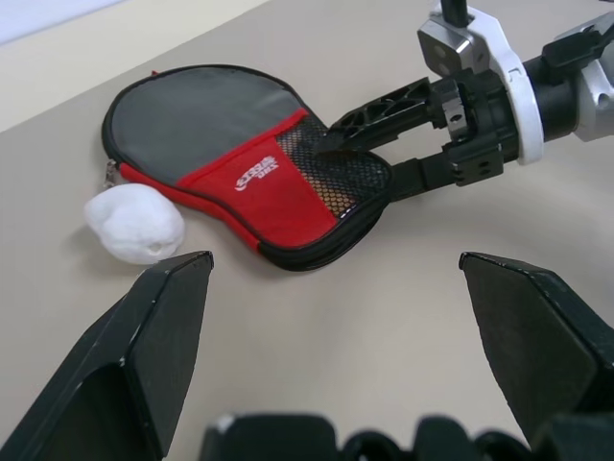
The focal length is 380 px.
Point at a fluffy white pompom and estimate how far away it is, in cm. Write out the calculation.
Pixel: (133, 224)
Endpoints: (105, 246), (169, 200)
Apparent size = √((169 − 105)² + (246 − 200)²) = 79 px
Actual size ≈ 5.0 cm
Distance = focal length × actual size / apparent size = 380 × 5.0 / 79 = 24.1 cm
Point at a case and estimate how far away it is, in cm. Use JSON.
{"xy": [244, 177], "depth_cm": 28.4}
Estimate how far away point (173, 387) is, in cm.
7.3
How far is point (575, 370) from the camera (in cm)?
6.1
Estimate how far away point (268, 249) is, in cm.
24.7
